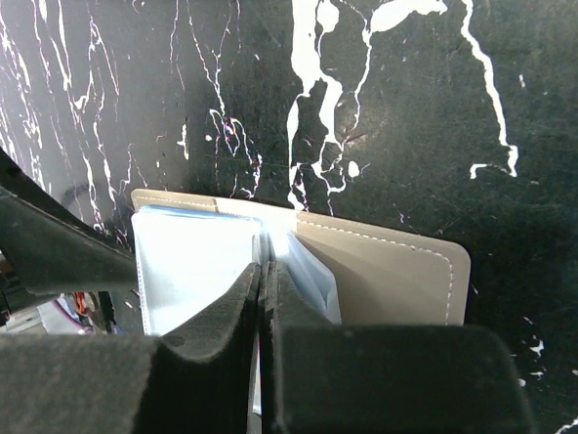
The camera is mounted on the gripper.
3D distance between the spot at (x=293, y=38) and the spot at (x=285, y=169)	42 mm
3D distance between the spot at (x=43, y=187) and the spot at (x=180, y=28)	298 mm
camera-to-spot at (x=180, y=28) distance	153 mm
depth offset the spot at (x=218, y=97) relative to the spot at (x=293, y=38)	32 mm
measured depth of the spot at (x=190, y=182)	181 mm
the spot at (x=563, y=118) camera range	77 mm
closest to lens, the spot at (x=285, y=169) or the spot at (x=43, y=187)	The spot at (x=285, y=169)
